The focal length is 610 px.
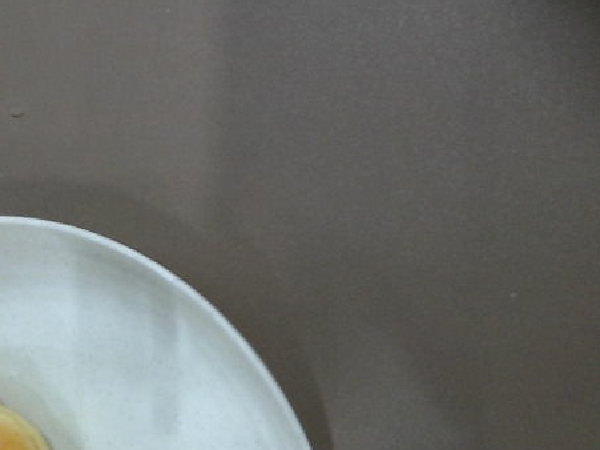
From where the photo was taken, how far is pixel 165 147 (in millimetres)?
194

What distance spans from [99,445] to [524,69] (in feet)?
0.56

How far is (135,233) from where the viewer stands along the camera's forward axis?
197 millimetres

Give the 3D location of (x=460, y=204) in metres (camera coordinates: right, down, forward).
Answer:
(0.046, -0.006, 0.180)

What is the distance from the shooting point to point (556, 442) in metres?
0.18

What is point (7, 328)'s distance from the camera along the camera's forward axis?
19.7cm

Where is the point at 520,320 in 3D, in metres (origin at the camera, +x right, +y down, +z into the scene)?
(0.062, 0.027, 0.179)

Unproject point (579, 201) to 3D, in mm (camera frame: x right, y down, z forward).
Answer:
(78, -7, 175)

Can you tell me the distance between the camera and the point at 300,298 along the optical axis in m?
0.19

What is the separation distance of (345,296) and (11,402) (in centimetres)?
11.3

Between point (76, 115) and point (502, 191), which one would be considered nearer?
point (502, 191)

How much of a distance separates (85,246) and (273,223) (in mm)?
57

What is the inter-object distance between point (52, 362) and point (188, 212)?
0.07 m

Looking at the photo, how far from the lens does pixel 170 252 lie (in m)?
0.20

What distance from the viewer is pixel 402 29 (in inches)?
7.17

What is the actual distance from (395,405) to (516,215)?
0.213ft

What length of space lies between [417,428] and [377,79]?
103 mm

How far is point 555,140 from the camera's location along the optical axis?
0.18 m

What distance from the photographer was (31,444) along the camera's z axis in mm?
186
